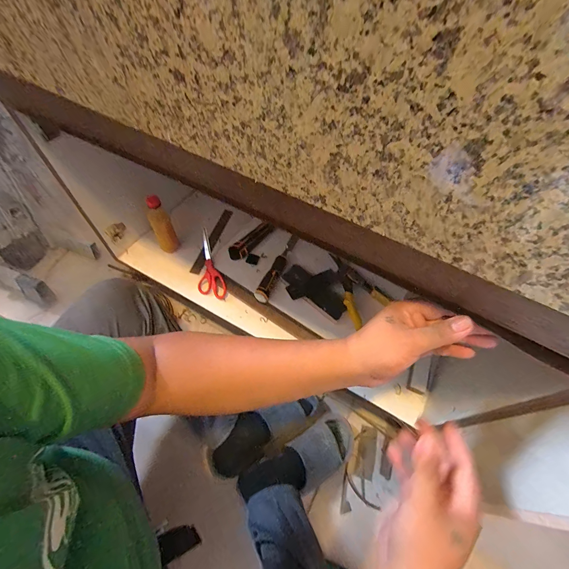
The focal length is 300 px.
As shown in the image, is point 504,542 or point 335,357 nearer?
point 335,357

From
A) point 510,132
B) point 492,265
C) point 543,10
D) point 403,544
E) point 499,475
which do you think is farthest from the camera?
point 499,475

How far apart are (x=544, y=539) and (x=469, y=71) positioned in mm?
826

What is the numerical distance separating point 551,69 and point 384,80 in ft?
0.24

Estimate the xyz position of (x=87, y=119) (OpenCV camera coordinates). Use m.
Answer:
(-0.270, -0.226, 0.406)

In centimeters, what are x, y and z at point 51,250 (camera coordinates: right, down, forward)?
(-80.9, -11.6, 102.7)

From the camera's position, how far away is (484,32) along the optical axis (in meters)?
0.13

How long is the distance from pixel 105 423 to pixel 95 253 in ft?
3.14

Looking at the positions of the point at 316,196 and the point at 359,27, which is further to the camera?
the point at 316,196

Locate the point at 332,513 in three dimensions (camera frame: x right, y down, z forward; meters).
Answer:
(0.108, 0.511, 0.660)

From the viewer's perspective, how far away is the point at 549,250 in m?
0.18

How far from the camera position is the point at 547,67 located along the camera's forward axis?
0.13 meters

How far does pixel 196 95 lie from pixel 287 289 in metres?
0.51

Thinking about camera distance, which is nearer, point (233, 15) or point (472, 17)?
point (472, 17)

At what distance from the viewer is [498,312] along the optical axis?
0.28m

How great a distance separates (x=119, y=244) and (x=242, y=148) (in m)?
0.73

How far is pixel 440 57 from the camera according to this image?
0.472 ft

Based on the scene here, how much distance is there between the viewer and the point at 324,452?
0.67 meters

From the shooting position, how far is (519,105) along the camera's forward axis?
0.466ft

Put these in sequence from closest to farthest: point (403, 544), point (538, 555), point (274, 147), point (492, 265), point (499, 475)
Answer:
point (492, 265) < point (274, 147) < point (403, 544) < point (499, 475) < point (538, 555)

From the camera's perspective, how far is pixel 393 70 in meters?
0.16

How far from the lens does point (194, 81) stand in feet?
0.76
